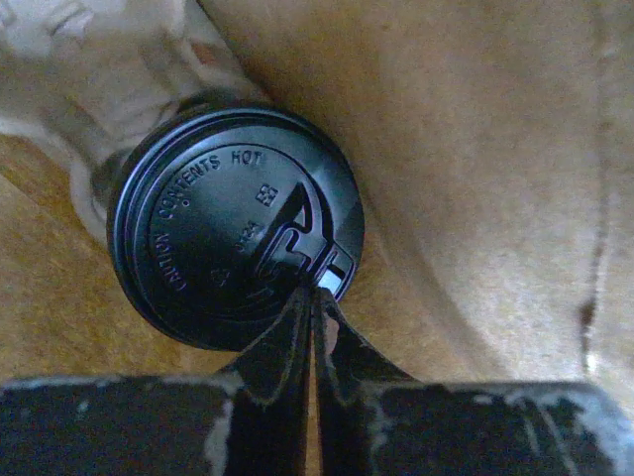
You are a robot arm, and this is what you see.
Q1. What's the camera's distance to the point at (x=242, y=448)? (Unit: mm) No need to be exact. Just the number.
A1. 35

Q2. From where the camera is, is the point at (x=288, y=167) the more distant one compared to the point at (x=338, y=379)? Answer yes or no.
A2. yes

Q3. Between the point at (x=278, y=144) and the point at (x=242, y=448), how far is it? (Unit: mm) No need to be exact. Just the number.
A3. 112

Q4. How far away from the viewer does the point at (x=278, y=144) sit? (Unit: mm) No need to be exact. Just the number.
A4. 136

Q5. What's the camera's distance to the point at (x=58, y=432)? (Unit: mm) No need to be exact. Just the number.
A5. 31

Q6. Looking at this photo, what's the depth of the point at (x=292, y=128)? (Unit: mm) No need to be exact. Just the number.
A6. 137

